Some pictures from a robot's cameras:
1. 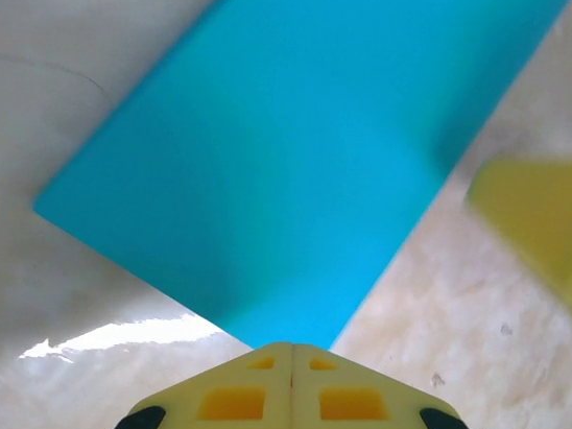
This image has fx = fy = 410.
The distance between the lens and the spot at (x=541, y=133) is 18.4 cm.
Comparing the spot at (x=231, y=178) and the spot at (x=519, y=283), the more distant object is the spot at (x=519, y=283).
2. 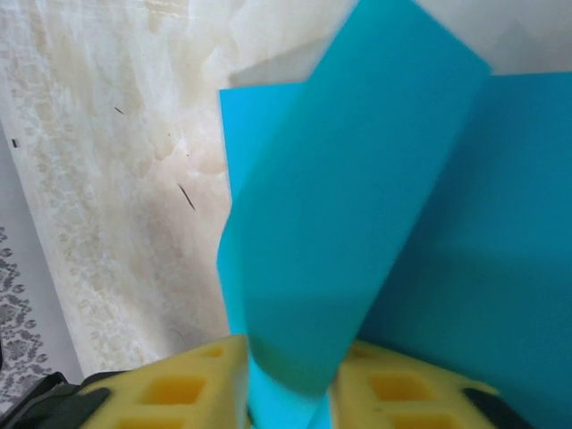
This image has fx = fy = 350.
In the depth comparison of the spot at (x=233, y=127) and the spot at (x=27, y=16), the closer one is the spot at (x=233, y=127).
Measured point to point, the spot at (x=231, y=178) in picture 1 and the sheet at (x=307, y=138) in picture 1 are 2.5 cm apart.
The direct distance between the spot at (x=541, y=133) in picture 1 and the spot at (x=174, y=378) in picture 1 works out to 18.3 cm.
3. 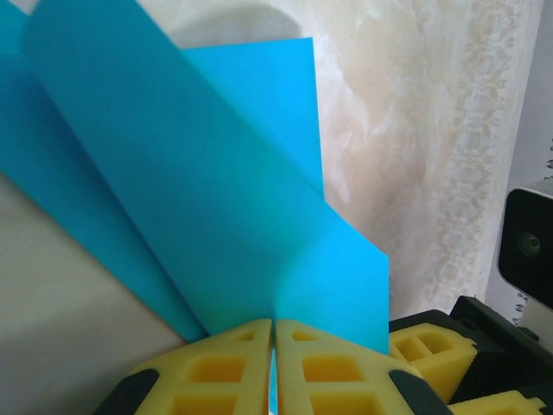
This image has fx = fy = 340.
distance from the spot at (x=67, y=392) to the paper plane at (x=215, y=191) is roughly 4.5 cm
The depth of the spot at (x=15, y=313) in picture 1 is 9.1 cm.
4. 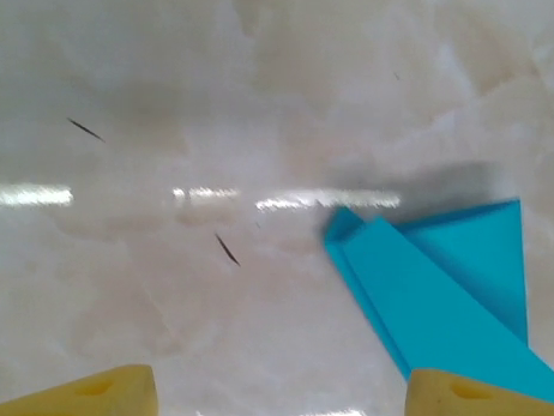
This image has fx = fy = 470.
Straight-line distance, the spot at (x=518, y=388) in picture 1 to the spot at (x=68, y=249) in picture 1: 25.8 cm.
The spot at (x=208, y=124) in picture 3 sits 6.3 cm from the camera.
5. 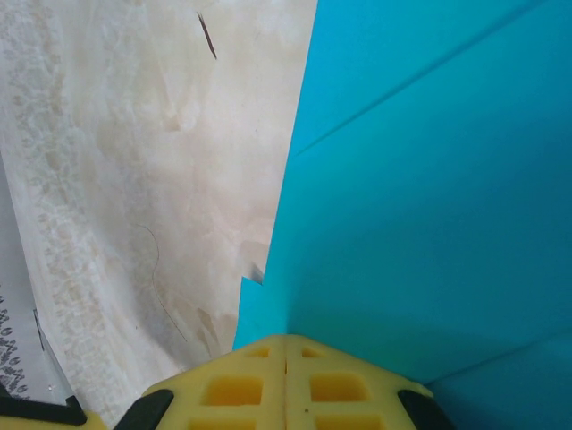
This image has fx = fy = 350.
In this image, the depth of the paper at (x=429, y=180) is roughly 5.9 cm.
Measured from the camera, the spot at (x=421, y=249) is 6.3 cm away.
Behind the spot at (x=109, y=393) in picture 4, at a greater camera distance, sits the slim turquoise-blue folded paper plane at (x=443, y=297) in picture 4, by 8.7 cm.
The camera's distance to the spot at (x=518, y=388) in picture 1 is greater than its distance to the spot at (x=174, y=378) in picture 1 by 12.4 cm.
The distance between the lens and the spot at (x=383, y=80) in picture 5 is 6.1 cm.
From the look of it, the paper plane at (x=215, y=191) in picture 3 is 6.8 cm from the camera.
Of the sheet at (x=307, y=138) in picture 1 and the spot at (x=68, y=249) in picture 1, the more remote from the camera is the sheet at (x=307, y=138) in picture 1.
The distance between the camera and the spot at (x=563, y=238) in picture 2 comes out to 5.4 cm.
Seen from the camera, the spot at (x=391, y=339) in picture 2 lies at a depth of 8.3 cm.
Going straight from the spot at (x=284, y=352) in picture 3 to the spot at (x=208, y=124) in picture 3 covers 4.9 cm.
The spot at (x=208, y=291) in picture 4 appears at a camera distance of 15.8 cm.
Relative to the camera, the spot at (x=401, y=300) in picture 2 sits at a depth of 7.9 cm.
